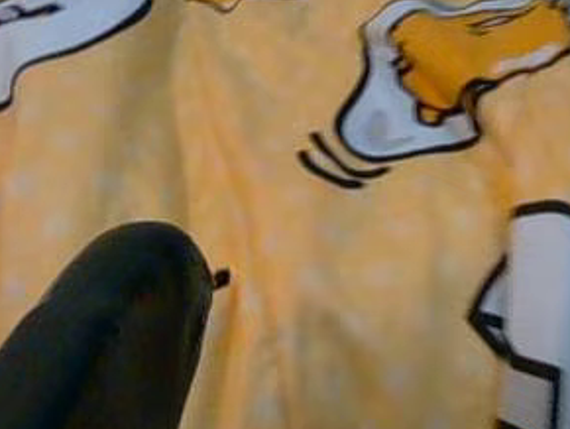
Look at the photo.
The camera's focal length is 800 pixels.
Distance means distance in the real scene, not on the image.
How far does the point at (0, 223) sit from the point at (545, 296)?
Roughly 0.230 m.

is the camera less than 0.2 m away from the point at (545, 296)
Answer yes or no.
no

For the point at (0, 223) and the point at (541, 48), whose distance to the camera is larger?
the point at (541, 48)

How far is the point at (337, 368) from me, looking through this camera?
0.327 m, roughly.

Camera distance of the point at (81, 109)?
Its depth is about 0.393 m.

Camera distance of the point at (227, 327)?
Looks like 0.331 m.

Measure the point at (541, 48) to the point at (337, 368), straight line.
It comes to 0.238 m.

From the camera, how far is the point at (344, 160)?
I'd say 0.384 m.

